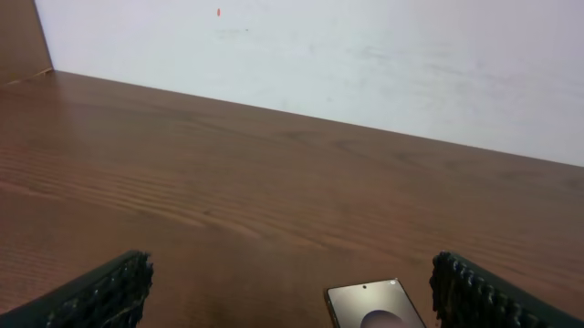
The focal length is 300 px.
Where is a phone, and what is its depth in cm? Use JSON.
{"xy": [371, 304], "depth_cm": 26.1}
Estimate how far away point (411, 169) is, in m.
0.50
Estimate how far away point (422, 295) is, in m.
0.29
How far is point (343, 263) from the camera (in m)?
0.31
